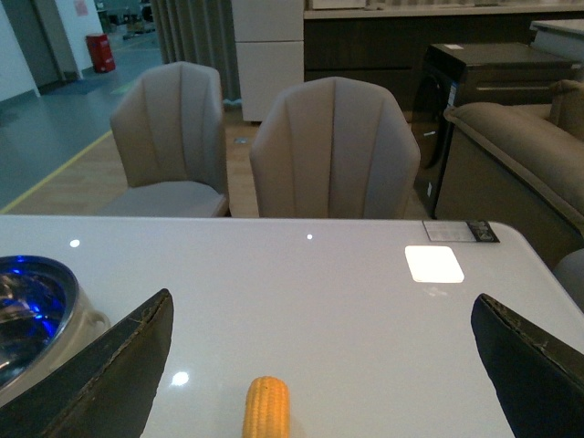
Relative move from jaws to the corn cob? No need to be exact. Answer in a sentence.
I'd say 3 cm to the left, 28 cm down and 15 cm forward.
